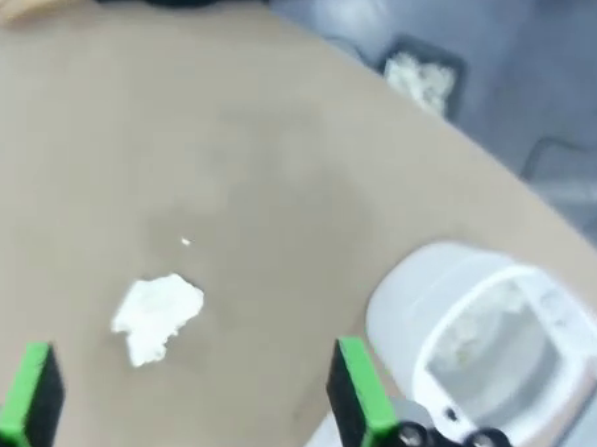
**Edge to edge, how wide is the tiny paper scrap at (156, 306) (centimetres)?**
5.7 cm or so.

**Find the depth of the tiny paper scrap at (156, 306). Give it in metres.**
Maybe 0.421 m.

